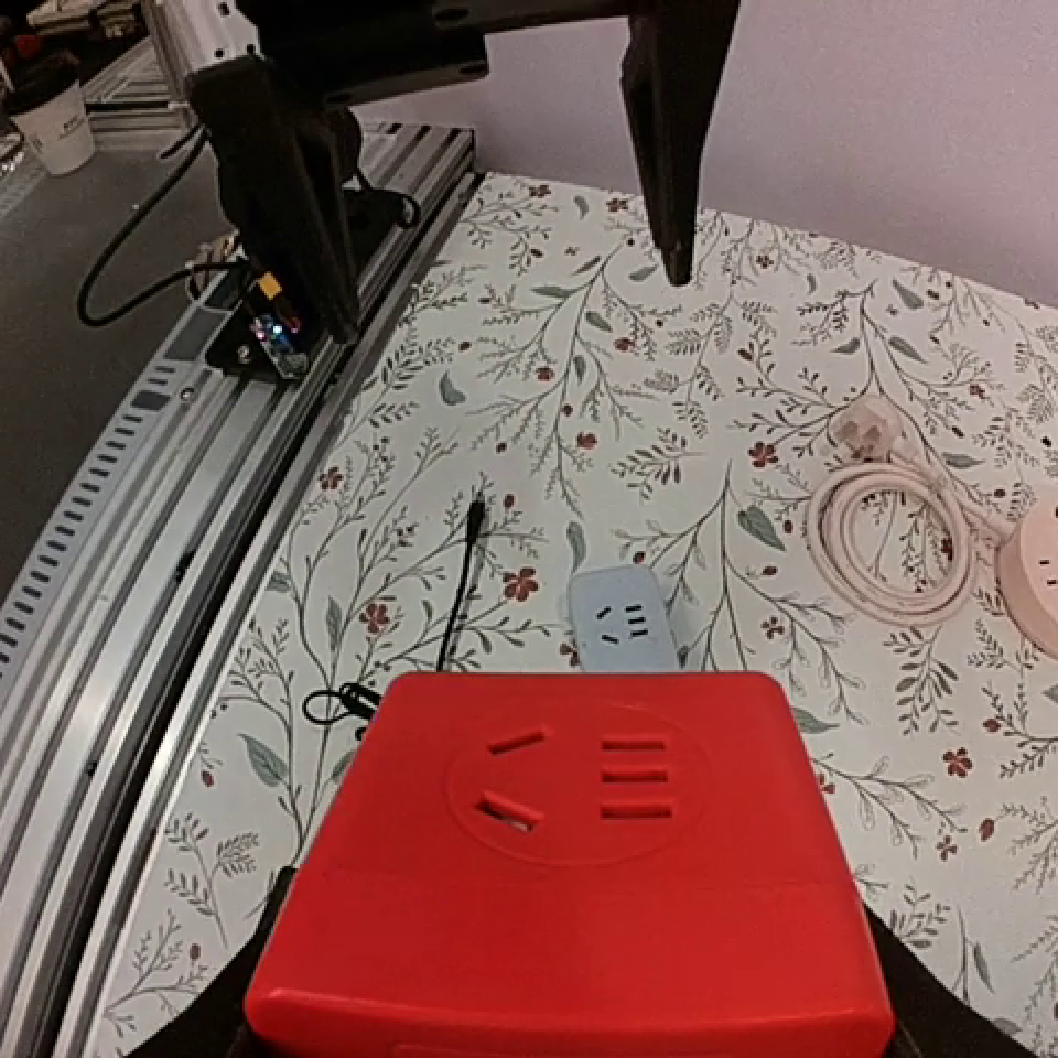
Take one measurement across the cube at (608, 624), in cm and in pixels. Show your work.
True span ≈ 4.5 cm
Edges: (574, 631), (667, 614)
Span in pixels = √((667 − 574)² + (631 − 614)²) = 95 px
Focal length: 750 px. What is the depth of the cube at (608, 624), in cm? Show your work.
Depth = focal length × true span / span in pixels = 750 × 4.5 / 95 = 35.5 cm
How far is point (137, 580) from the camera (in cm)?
38.4
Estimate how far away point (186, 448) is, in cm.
43.1
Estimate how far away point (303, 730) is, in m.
0.347
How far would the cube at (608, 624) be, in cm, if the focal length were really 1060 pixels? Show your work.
Depth = focal length × true span / span in pixels = 1060 × 4.5 / 95 = 50.2 cm
